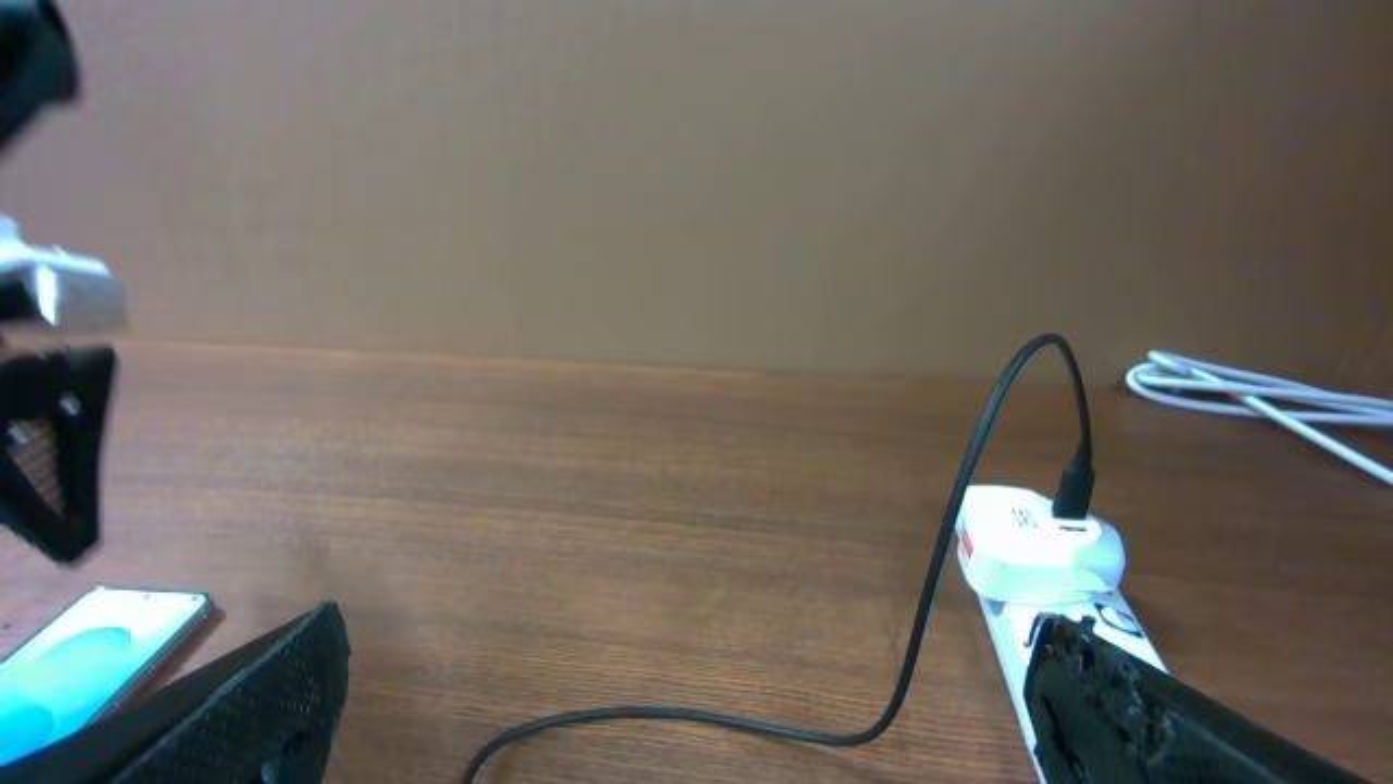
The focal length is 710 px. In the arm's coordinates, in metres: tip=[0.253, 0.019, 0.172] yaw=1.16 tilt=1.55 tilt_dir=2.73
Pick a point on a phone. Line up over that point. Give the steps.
Phone: at (103, 645)
Spot straight below the gripper: below the image
Error right in the image ~ -0.271 m
Error up in the image ~ 0.168 m
Image right, in the arm's axes = (cos(yaw), sin(yaw)) = (cos(1.16), sin(1.16)) = (0.399, 0.917)
Image up, in the arm's axes = (-sin(yaw), cos(yaw)) = (-0.917, 0.399)
Move = error right * image right + error up * image up = -0.271 * (0.399, 0.917) + 0.168 * (-0.917, 0.399) = (-0.262, -0.181) m
Goal = tip + move = (0.253, 0.019) + (-0.262, -0.181) = (-0.009, -0.162) m
Length of the move = sqrt((-0.262)**2 + (-0.181)**2) = 0.318 m
Lined up before moving (within 0.02 m)? 0.318 >= 0.02, so no
